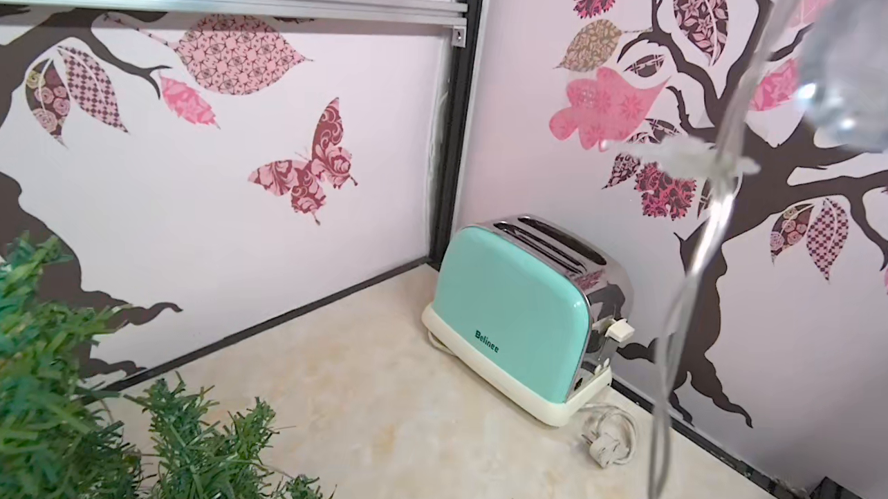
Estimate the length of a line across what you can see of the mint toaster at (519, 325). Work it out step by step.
Physical size ≈ 23.6 cm
Opposite edges: (482, 375), (583, 241)
Apparent size = sqrt((583 - 482)^2 + (375 - 241)^2) = 168 px
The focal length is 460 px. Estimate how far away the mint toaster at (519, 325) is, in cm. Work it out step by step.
Distance from the camera = focal length * physical size / apparent size = 460 * 23.6 / 168 = 64.6 cm
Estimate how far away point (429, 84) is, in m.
0.830
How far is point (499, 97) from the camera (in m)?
0.808
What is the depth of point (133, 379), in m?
0.621
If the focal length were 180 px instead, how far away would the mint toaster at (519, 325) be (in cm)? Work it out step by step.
Distance from the camera = focal length * physical size / apparent size = 180 * 23.6 / 168 = 25.3 cm
